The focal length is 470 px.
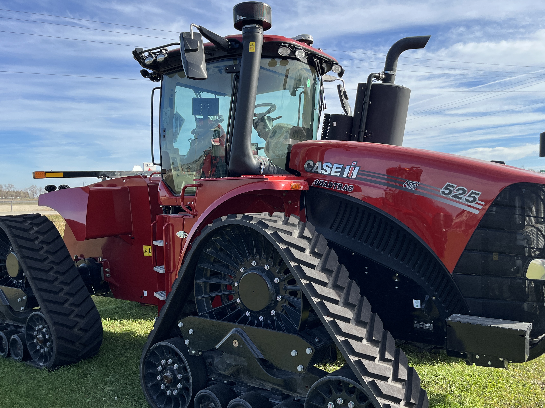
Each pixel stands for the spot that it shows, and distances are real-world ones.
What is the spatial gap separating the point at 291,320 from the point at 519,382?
95.1 inches

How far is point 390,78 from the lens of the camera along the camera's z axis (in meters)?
4.03

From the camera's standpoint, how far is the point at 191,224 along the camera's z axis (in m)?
3.79

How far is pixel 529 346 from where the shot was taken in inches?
107

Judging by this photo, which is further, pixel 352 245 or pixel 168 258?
pixel 168 258

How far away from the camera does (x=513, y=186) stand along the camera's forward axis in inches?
104

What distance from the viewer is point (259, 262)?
305 centimetres

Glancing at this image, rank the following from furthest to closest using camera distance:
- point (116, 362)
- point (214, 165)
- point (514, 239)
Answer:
point (116, 362)
point (214, 165)
point (514, 239)

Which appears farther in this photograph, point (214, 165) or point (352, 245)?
point (214, 165)

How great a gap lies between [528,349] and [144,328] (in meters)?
4.51

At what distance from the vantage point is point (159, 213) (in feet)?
16.0

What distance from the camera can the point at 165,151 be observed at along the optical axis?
449cm

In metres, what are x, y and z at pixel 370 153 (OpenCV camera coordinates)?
(0.64, -0.33, 3.08)

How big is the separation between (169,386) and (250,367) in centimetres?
82

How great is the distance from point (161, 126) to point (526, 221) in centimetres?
322

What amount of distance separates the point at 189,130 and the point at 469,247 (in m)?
2.56

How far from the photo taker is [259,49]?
3384 mm

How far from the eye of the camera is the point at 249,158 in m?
3.43

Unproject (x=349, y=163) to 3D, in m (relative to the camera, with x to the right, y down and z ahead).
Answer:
(0.51, -0.27, 3.13)

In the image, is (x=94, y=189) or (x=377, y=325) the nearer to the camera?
(x=377, y=325)

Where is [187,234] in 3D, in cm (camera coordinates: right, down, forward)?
(-68, 24, 382)

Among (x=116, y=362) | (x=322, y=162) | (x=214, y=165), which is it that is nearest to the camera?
(x=322, y=162)

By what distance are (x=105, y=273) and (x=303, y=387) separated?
314cm
